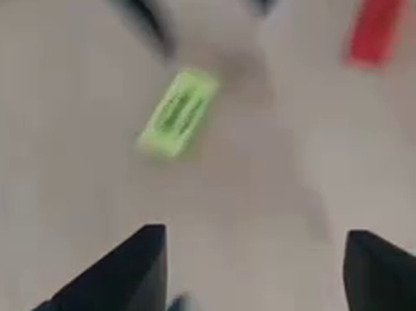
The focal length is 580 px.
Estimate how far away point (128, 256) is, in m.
0.093
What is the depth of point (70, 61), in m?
0.310
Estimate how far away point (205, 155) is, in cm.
27.8
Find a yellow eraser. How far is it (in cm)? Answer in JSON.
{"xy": [177, 111], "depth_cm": 28.8}
